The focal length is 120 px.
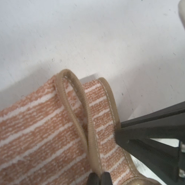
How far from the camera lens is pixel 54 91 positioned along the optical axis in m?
0.097

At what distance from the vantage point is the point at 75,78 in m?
0.104

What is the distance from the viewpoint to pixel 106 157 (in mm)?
121

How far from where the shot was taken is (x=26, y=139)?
3.32 inches

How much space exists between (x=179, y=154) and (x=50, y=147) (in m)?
0.097

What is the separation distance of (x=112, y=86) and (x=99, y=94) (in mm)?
37

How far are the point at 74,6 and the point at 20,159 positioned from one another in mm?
170

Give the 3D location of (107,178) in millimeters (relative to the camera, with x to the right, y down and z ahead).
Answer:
(9, 52, 77)

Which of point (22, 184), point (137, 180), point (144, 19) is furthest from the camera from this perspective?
point (144, 19)

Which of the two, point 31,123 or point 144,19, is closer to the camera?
point 31,123

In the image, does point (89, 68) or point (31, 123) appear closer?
point (31, 123)

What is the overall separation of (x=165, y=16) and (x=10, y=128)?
0.264 m

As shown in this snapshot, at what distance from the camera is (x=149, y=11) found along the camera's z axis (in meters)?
0.209

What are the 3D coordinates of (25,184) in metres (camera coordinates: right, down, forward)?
(-0.048, 0.060, 0.080)

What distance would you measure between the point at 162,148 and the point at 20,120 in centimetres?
12.3

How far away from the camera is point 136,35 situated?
0.189 metres

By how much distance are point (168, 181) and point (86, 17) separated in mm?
187

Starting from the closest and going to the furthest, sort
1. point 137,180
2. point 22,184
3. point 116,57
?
point 22,184 → point 137,180 → point 116,57

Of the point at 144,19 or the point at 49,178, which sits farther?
the point at 144,19

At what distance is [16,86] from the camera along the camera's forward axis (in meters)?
0.120

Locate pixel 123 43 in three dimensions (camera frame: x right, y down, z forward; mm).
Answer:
(42, -63, 179)

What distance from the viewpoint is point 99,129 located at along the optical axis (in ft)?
0.399

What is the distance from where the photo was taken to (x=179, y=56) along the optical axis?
0.695 ft
